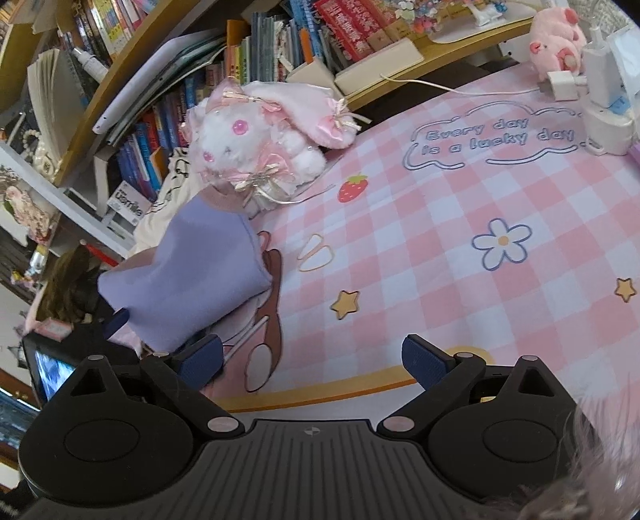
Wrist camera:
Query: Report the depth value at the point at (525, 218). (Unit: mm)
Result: 168 millimetres.
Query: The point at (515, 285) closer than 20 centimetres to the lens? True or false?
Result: True.
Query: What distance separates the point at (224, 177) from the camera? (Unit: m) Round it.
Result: Looks like 0.37 metres.
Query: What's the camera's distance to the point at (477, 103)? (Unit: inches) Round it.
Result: About 10 inches.
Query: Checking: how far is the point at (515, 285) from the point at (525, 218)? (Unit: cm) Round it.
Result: About 5 centimetres apart.
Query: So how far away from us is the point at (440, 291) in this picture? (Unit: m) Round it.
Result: About 0.19 metres from the camera.
